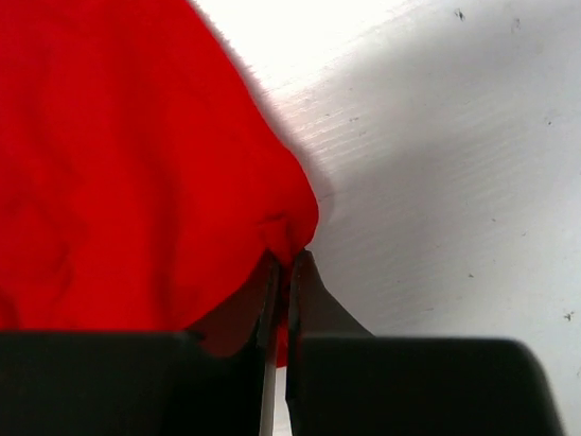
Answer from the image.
[request] Judging by depth only, is the spot at pixel <67, 91> nearer to the viewer than the spot at pixel <195, 288>? True or false?
[reply] true
[request] Tell me: the spot at pixel <10, 341> or the spot at pixel <400, 44>, which is nearer the camera?
[reply] The spot at pixel <10, 341> is the nearer one.
[request] I need to know: is the spot at pixel <168, 136> nearer the camera than the spot at pixel <150, 389> is? True or false?
[reply] false
